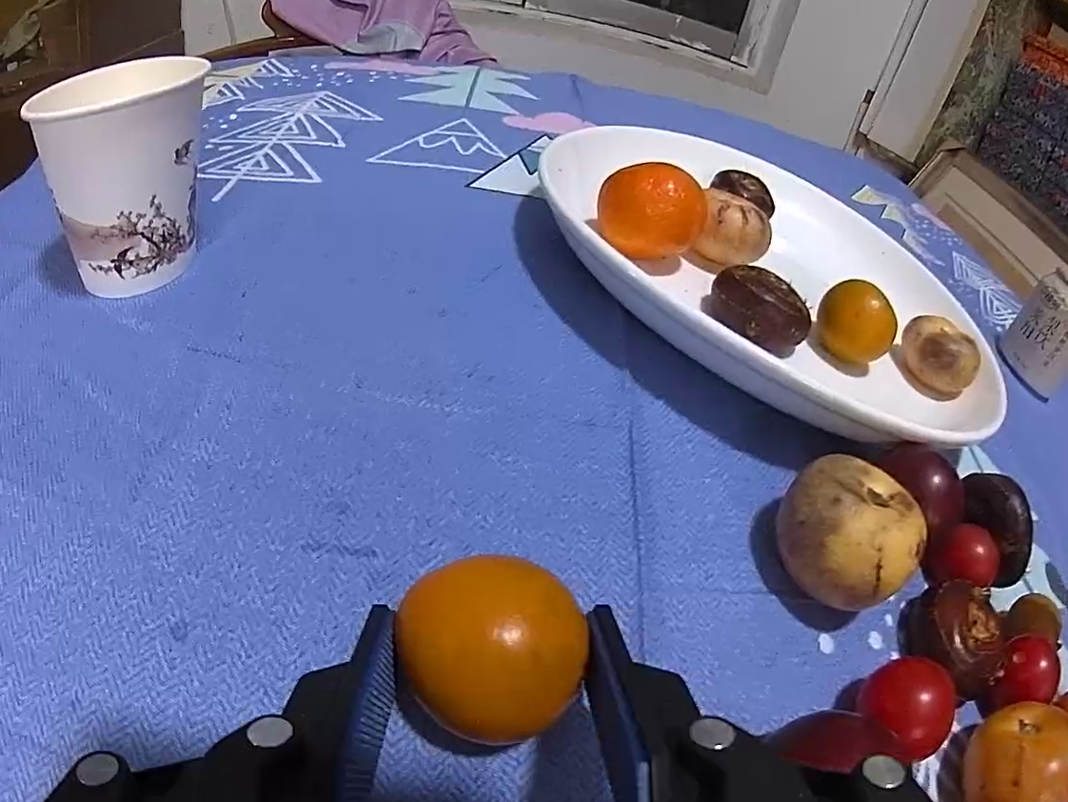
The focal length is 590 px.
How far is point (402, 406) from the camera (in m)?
0.17
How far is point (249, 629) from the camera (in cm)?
12.4
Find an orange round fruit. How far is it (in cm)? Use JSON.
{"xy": [494, 662], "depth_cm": 9.7}
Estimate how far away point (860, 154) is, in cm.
116.0
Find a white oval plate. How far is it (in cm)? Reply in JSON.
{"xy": [699, 324], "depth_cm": 16.6}
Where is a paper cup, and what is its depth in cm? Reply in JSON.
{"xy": [123, 176], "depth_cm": 15.0}
